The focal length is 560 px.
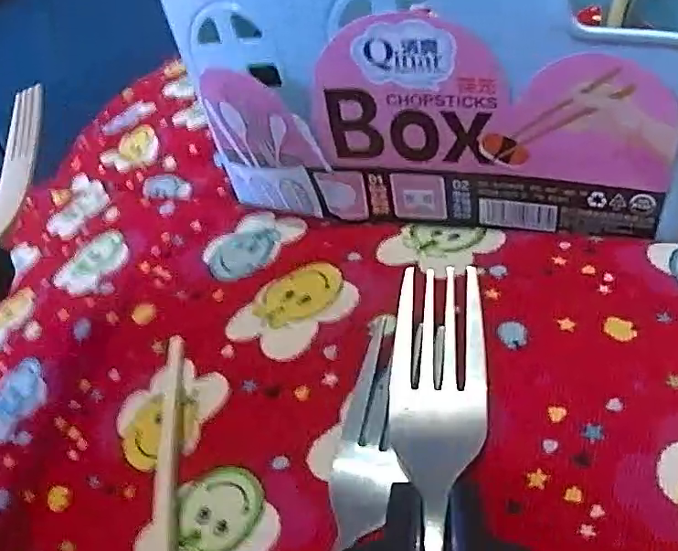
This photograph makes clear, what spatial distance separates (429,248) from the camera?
7.24 inches

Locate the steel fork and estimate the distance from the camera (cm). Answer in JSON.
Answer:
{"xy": [438, 399], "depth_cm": 12.9}

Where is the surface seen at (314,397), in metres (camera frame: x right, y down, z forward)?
(-0.007, 0.033, 0.152)

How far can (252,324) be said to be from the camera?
17.7 centimetres

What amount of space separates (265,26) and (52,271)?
0.16m

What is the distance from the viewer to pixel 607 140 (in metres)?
0.15

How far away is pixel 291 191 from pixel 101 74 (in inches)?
22.63

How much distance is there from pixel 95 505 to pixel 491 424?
0.12 metres

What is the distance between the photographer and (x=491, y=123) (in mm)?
160

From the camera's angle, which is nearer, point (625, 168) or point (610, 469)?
point (610, 469)

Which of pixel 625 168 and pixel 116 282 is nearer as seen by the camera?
pixel 625 168

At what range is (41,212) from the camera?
0.31 meters

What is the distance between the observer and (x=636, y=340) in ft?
0.44

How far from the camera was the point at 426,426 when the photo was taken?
0.13 m

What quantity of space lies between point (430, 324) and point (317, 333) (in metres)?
0.04

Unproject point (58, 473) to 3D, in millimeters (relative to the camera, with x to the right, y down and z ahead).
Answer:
(-96, 61, 163)

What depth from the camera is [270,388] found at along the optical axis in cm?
15.9

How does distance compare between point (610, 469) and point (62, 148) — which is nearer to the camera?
point (610, 469)
